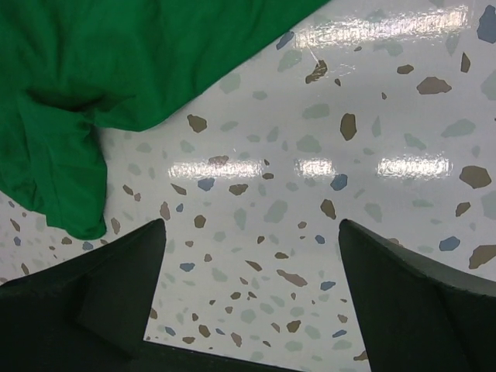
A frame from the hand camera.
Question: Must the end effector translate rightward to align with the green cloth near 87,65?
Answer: No.

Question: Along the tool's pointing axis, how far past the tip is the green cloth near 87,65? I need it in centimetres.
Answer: 18.3

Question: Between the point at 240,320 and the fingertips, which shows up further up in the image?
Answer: The fingertips.

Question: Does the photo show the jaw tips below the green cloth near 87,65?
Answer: Yes.

